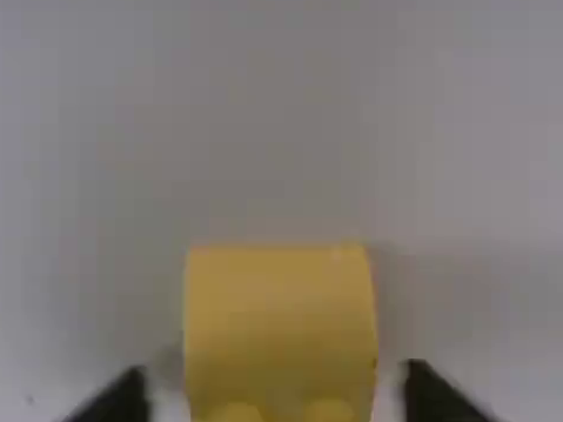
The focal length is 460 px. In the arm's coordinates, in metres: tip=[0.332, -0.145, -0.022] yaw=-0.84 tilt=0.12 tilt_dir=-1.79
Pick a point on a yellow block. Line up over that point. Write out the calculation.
Yellow block: at (280, 328)
Spot straight below the gripper: (278, 388)
Gap right in the picture ≈ 0.000 m
Gap up in the picture ≈ 0.025 m
Picture right, in the arm's axes = (cos(yaw), sin(yaw)) = (cos(-0.84), sin(-0.84)) = (0.667, -0.745)
Picture up, in the arm's axes = (-sin(yaw), cos(yaw)) = (0.745, 0.667)
Move = gap right × picture right + gap up × picture up = 0.000 × (0.667, -0.745) + 0.025 × (0.745, 0.667) = (0.019, 0.017) m
Target = tip + move = (0.332, -0.145) + (0.019, 0.017) = (0.351, -0.128) m
Length of the move = √(0.019² + 0.017²) = 0.025 m
Lined up to begin with (within 0.02 m)? 0.025 ≥ 0.02, so no
